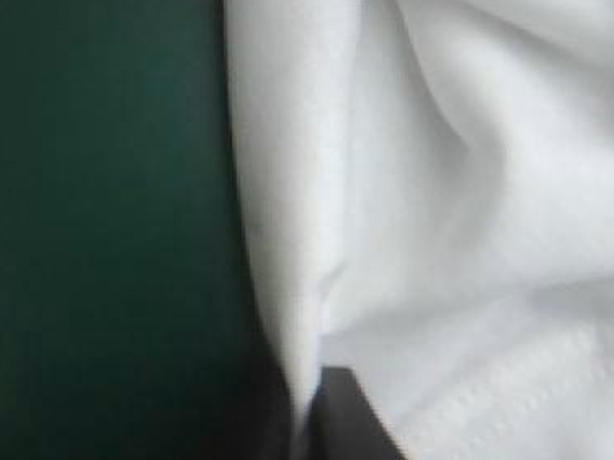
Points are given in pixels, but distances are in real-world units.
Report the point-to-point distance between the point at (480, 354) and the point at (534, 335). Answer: ~0.9 cm
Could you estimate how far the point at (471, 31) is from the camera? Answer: ~12.1 cm
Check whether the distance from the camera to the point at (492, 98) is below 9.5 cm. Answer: no
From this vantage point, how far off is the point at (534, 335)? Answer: ~13.1 cm
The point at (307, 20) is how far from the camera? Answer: ~12.1 cm
